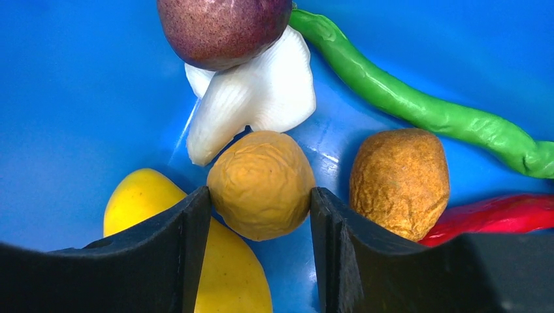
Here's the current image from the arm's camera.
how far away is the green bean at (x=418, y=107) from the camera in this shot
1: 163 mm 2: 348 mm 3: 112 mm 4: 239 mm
1
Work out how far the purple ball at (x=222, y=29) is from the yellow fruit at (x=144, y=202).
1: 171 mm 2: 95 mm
2
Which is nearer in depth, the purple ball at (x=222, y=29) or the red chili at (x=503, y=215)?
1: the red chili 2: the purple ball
2
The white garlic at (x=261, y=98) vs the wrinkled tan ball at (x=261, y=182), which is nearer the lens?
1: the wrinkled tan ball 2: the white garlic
1
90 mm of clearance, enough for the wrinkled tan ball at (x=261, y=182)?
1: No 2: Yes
2
